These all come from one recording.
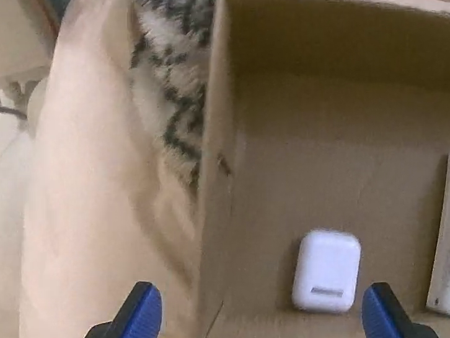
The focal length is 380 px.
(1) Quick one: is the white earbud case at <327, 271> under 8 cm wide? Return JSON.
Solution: {"value": true}
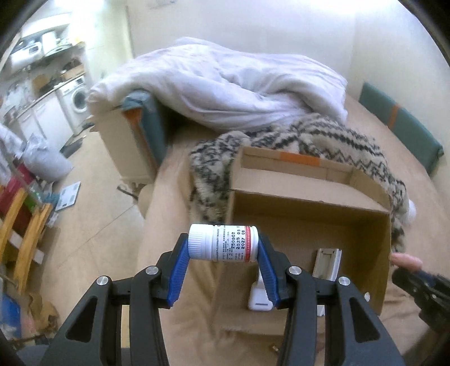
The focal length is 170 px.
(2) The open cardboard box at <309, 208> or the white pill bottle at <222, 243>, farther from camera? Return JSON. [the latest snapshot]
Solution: {"value": "open cardboard box"}
